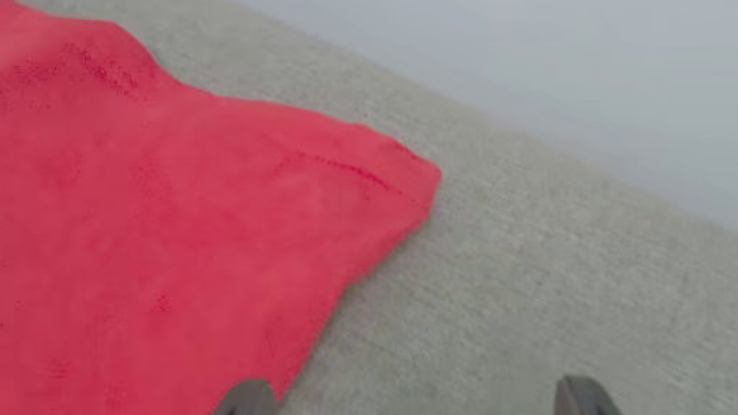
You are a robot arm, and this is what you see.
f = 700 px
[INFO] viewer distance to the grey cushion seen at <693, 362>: 8.8 in
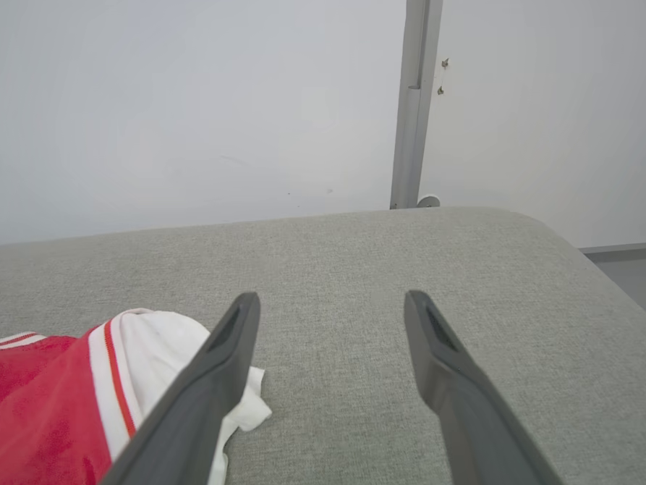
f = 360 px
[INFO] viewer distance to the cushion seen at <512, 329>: 10.2 in
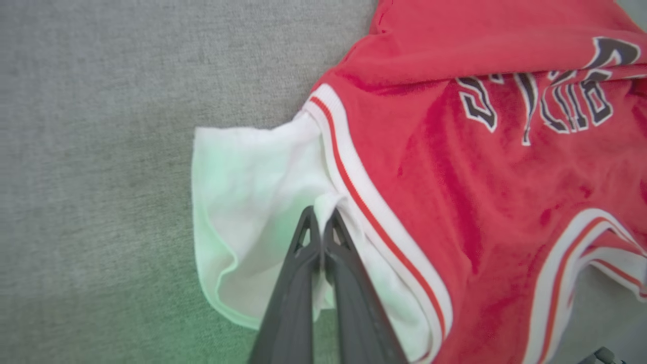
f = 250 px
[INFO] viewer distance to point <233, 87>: 4.6 in
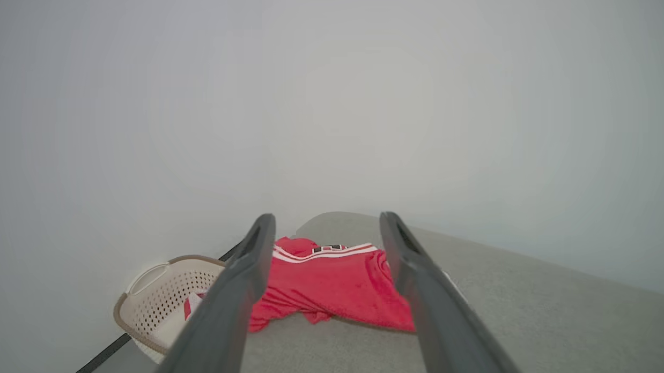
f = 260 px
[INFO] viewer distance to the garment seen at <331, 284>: 12.1 in
